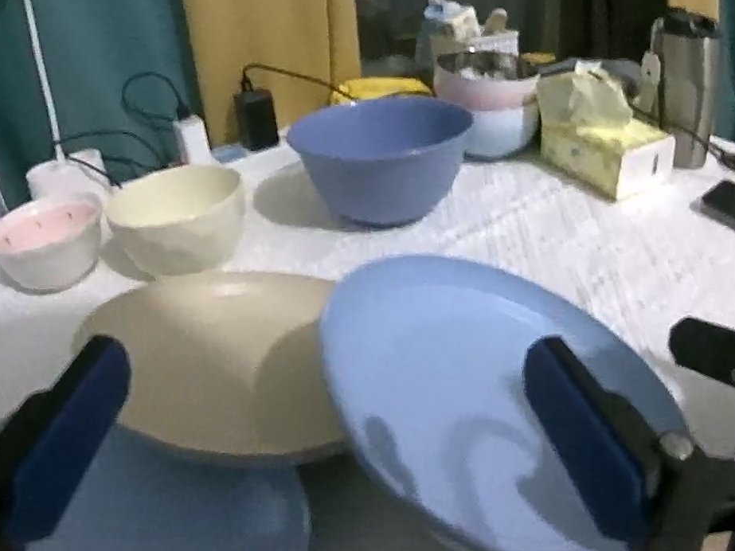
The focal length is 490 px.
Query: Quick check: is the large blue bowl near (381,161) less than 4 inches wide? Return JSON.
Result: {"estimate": false}
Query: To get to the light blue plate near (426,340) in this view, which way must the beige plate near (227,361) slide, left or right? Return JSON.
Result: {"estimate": "right"}
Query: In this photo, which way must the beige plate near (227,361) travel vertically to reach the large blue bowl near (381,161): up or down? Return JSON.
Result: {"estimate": "up"}
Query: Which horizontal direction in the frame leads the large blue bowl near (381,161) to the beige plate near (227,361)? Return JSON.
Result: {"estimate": "left"}
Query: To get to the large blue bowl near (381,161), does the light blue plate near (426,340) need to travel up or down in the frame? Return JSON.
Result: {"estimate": "up"}
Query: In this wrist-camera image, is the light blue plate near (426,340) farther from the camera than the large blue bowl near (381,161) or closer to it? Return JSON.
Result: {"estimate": "closer"}
